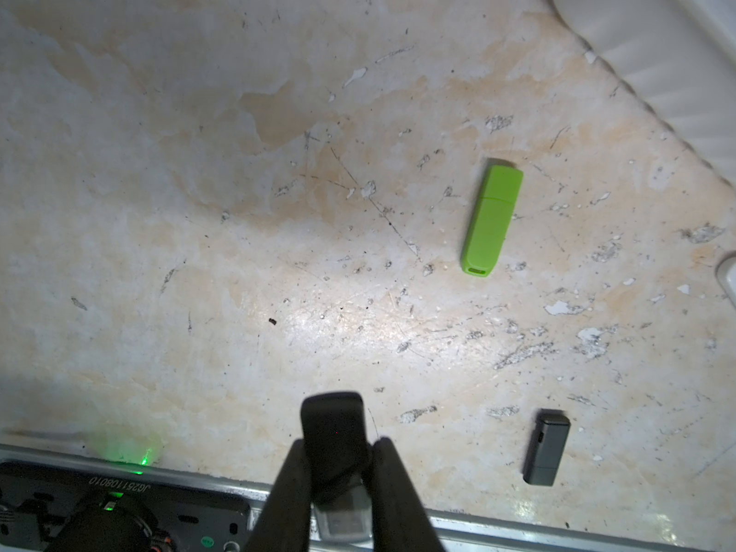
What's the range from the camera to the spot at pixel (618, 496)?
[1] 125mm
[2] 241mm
[2] 241mm
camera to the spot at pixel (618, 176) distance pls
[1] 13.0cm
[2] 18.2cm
[2] 18.2cm
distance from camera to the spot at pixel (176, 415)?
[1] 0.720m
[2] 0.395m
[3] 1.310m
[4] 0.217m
[4] 0.217m
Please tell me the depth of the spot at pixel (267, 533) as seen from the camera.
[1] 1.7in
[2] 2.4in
[2] 2.4in
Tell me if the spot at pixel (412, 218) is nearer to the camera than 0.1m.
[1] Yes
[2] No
[2] No
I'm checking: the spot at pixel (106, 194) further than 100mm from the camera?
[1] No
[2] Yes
[2] Yes
